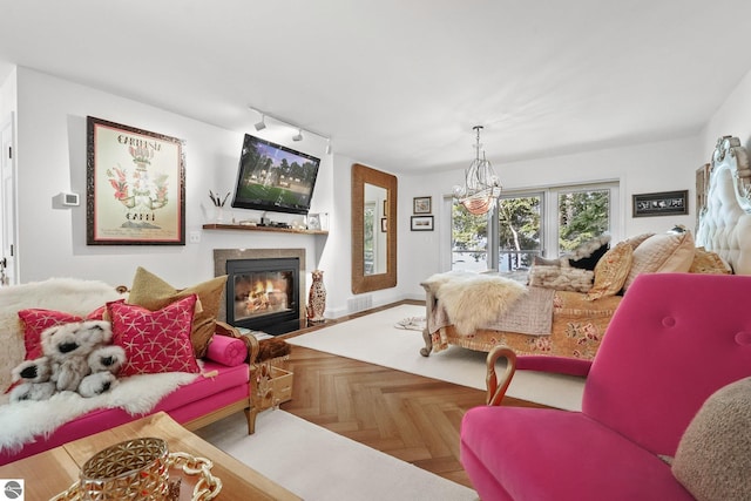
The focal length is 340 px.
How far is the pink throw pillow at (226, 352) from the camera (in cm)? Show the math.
Edge pixels: (207, 346), (247, 355)
True span ≈ 23.0 cm
Span in the image = √((247 − 207)² + (355 − 346)²) = 41 px
Depth = focal length × true span / span in the image = 340 × 23.0 / 41 = 190.7 cm
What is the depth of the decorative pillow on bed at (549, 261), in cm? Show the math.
Edge pixels: (533, 261), (569, 262)
True span ≈ 33.1 cm
Span in the image = √((569 − 533)² + (262 − 261)²) = 36 px
Depth = focal length × true span / span in the image = 340 × 33.1 / 36 = 312.6 cm
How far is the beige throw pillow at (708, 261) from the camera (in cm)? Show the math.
Edge pixels: (689, 271), (732, 273)
True span ≈ 29.6 cm
Span in the image = √((732 − 689)² + (273 − 271)²) = 43 px
Depth = focal length × true span / span in the image = 340 × 29.6 / 43 = 234.0 cm
